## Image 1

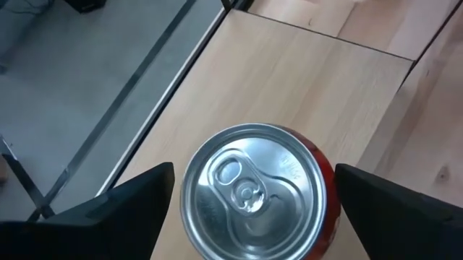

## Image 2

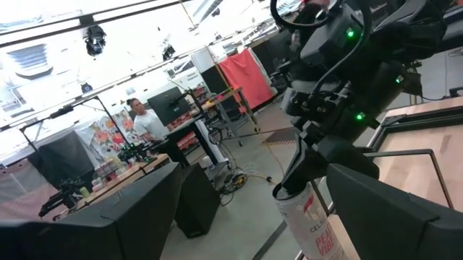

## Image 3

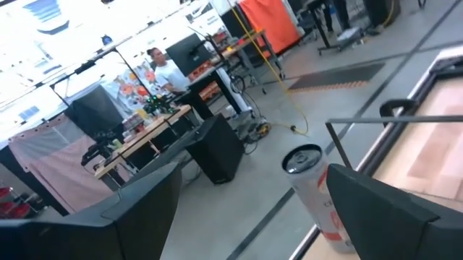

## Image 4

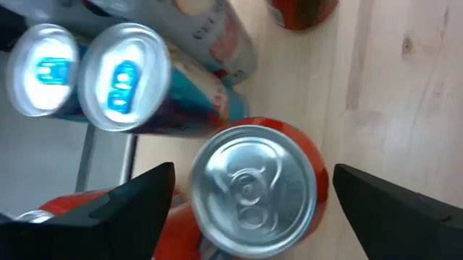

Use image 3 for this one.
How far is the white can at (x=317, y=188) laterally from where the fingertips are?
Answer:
Right 8.9cm.
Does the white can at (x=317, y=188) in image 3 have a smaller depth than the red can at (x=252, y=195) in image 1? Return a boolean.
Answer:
False
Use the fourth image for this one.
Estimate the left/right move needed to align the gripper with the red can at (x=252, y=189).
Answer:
Left 0.2cm.
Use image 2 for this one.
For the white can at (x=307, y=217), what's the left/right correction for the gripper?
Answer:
Right 9.5cm.
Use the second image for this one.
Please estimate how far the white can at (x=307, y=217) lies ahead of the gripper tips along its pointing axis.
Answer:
About 17.6cm.
